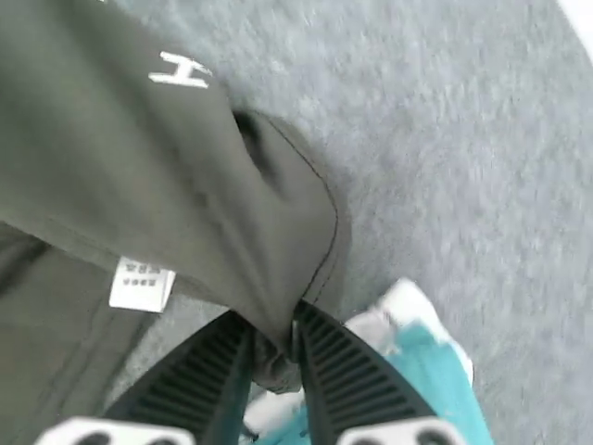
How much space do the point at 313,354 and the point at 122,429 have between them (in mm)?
46

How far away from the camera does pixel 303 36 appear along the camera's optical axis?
0.20 metres

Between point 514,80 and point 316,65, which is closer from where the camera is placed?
point 316,65

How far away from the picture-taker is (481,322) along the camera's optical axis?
278mm

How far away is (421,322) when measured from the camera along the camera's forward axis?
0.22m

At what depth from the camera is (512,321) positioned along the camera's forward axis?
0.958 feet

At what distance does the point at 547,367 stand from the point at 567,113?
188mm

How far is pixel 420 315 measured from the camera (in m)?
0.23

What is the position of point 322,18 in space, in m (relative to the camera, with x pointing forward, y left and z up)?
(0.207, -0.009, 0.101)

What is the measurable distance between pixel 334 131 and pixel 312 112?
1.5 centimetres

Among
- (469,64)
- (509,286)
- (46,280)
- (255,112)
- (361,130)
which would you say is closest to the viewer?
(46,280)

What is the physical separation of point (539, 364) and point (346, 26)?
27.4 centimetres

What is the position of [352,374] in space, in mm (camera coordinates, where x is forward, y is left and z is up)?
(94, -11, -34)

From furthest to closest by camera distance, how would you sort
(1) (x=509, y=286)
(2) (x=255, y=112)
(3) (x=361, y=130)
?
(1) (x=509, y=286), (3) (x=361, y=130), (2) (x=255, y=112)

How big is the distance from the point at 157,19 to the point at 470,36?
0.18 meters

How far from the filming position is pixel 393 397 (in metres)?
0.09

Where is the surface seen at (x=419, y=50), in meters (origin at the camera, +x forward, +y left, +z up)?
(0.235, -0.064, 0.097)

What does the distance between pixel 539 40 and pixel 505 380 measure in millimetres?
234

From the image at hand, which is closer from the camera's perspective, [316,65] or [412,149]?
[316,65]

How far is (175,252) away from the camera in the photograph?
129 millimetres

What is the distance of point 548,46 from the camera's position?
11.14 inches

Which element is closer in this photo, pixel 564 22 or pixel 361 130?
pixel 361 130

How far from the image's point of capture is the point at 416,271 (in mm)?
248
